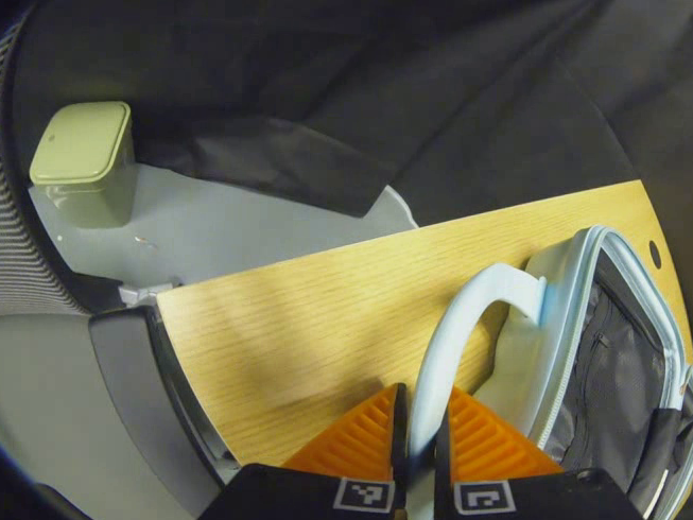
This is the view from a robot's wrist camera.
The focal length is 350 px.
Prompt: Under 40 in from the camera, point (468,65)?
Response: yes

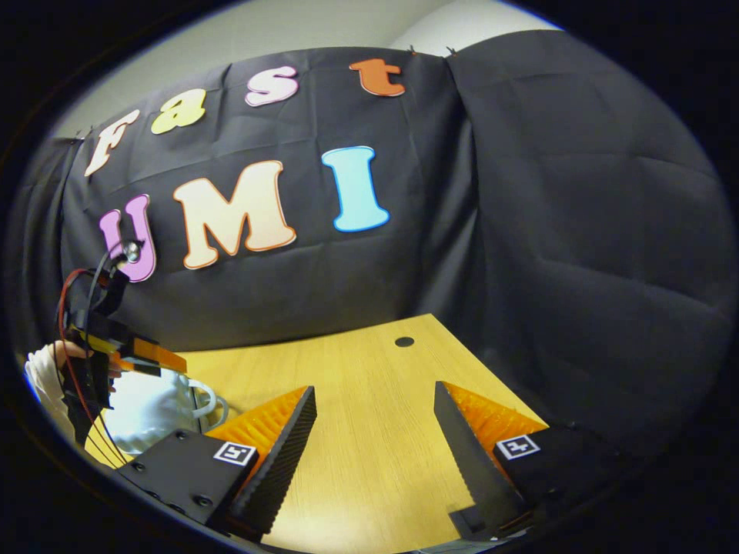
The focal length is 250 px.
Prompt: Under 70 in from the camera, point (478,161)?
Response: yes

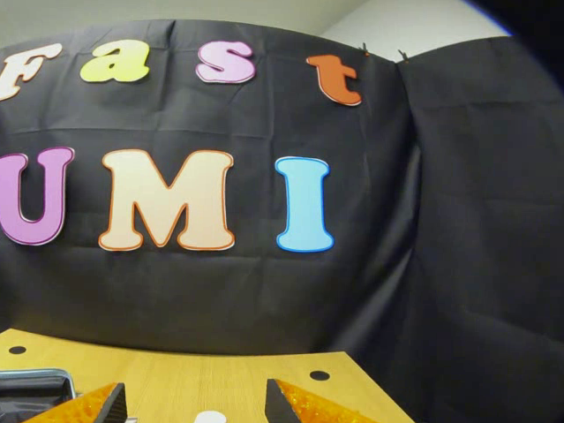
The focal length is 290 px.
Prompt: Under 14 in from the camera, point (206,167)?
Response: no

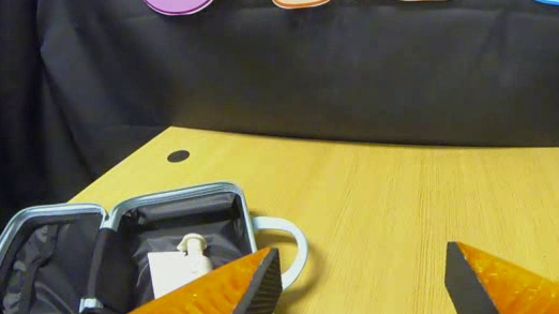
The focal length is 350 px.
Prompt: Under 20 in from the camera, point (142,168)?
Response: no

